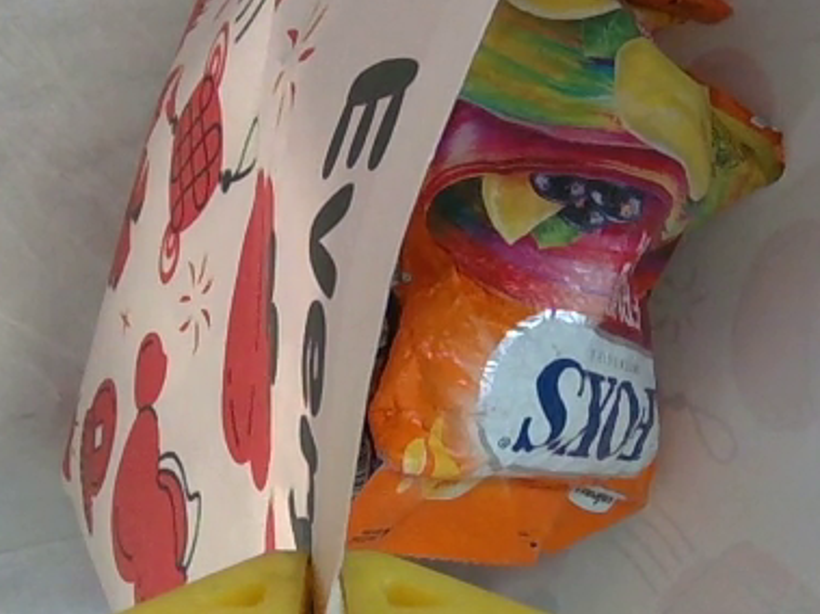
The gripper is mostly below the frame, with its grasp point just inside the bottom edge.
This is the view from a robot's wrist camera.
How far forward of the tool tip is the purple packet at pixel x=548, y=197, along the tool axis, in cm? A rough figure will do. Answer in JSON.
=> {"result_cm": 9}
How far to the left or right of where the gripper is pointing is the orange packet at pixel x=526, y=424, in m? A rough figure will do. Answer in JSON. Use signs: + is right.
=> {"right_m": 0.04}
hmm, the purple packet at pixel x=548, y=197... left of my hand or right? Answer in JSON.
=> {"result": "right"}
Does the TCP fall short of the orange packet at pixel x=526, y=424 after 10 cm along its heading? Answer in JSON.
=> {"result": false}
